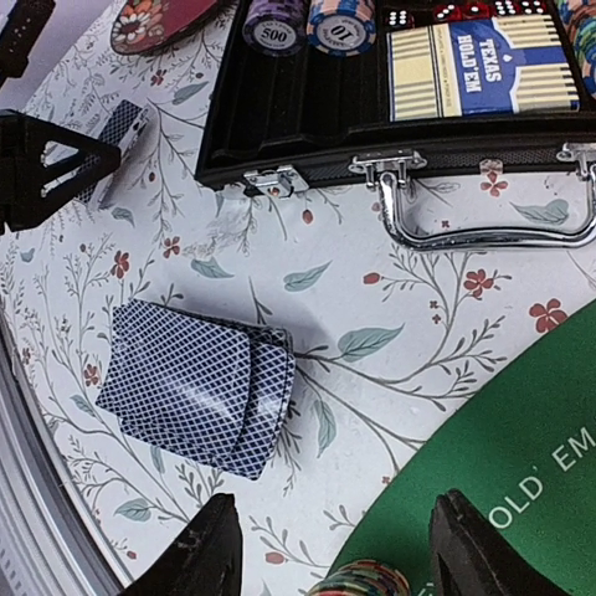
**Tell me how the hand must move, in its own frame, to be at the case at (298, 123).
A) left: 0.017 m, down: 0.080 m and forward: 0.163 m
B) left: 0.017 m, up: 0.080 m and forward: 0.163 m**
B

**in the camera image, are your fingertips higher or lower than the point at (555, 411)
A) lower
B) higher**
A

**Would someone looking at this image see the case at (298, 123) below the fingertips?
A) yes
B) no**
B

